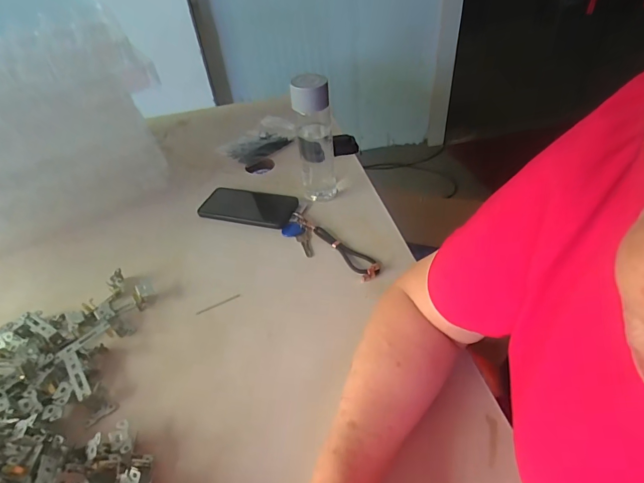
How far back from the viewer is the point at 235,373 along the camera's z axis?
44.4cm

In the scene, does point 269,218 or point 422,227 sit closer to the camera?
point 269,218

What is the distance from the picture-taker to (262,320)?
0.50 meters

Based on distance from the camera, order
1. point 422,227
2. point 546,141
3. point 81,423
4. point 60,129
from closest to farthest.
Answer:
point 81,423, point 60,129, point 422,227, point 546,141

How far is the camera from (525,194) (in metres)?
0.26

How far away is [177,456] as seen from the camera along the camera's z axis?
38.6cm

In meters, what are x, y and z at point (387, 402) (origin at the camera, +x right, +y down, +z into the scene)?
(0.059, 0.145, 0.345)

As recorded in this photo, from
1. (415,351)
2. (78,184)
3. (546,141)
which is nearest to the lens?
(415,351)

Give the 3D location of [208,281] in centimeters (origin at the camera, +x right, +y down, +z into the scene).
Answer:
(-16.6, 5.9, 56.5)

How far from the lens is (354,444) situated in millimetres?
319

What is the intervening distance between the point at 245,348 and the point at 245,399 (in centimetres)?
6.1

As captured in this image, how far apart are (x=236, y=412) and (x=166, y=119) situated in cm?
80.4

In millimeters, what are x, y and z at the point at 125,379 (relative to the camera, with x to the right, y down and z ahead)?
(-230, 162, 453)

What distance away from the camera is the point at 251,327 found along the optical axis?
490mm

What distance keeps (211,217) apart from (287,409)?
37.8cm

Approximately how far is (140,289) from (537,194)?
0.50 meters

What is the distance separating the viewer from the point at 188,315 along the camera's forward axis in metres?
0.52

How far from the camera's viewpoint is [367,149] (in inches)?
95.78

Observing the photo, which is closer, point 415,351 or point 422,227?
point 415,351

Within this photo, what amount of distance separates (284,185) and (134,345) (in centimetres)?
36.7

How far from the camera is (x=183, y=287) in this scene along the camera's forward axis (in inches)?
22.32

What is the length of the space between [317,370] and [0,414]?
324 millimetres

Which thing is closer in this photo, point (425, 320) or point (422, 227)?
point (425, 320)
